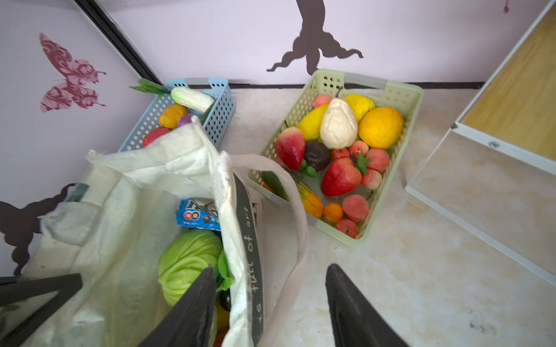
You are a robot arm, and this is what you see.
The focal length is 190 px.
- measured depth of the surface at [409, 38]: 41.7 cm
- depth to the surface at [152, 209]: 28.8 cm
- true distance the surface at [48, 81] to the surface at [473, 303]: 94.7 cm
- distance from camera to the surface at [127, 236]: 25.1 cm
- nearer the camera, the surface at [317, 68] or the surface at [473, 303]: the surface at [473, 303]
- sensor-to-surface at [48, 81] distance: 49.7 cm
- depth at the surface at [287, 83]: 58.6 cm
